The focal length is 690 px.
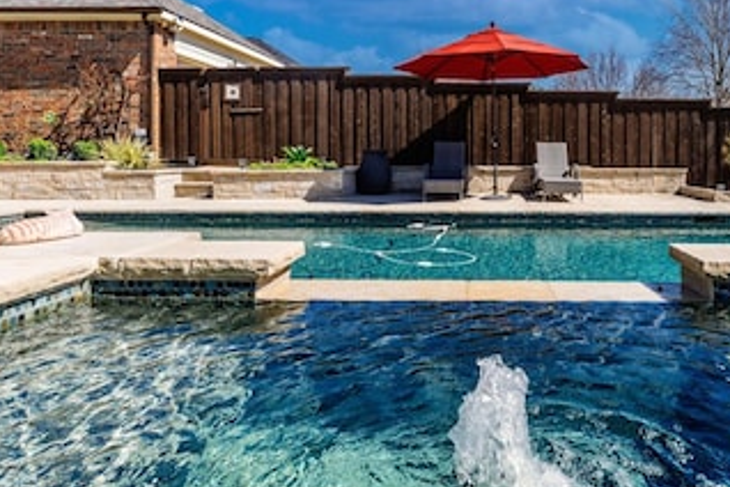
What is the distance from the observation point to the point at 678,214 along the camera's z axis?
8753 mm

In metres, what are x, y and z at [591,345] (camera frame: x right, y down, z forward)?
(1.35, 0.60, 4.08)

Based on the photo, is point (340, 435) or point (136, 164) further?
point (136, 164)

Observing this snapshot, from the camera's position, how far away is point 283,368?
4002 millimetres

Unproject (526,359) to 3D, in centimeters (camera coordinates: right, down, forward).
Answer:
(92, 64, 391)

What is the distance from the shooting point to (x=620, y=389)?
3.44m

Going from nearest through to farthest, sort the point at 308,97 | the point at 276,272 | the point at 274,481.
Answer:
the point at 274,481
the point at 276,272
the point at 308,97

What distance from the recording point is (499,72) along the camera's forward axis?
10.8m

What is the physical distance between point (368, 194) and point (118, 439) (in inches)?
356

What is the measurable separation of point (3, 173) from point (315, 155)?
200 inches

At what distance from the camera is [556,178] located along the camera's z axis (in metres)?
11.3

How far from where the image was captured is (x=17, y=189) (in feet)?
41.0

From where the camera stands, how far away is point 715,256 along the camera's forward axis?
4872 millimetres

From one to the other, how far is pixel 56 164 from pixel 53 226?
18.6 ft

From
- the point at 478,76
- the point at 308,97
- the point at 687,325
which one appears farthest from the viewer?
the point at 308,97

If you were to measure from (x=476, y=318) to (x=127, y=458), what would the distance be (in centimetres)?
236

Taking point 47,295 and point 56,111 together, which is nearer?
point 47,295

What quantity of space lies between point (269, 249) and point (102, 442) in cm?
255

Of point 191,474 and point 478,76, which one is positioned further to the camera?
point 478,76

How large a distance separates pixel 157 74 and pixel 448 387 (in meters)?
11.3

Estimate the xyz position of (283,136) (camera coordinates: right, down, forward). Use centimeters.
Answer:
(-146, -203, 1316)

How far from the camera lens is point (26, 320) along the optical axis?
4.86 m

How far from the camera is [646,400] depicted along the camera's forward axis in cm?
329
